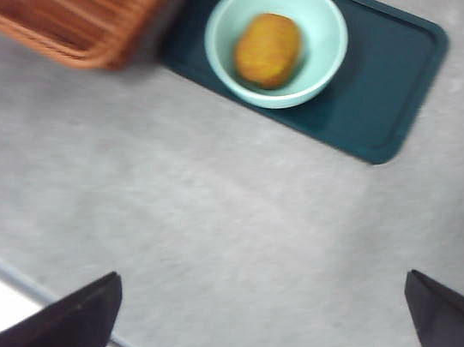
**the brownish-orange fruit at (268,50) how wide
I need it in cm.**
6.0 centimeters

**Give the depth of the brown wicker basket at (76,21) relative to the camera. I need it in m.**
0.419 meters

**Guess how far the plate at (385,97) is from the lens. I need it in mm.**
382 millimeters

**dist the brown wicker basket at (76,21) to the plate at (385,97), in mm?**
336 millimeters

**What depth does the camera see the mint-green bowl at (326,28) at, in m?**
0.361 meters

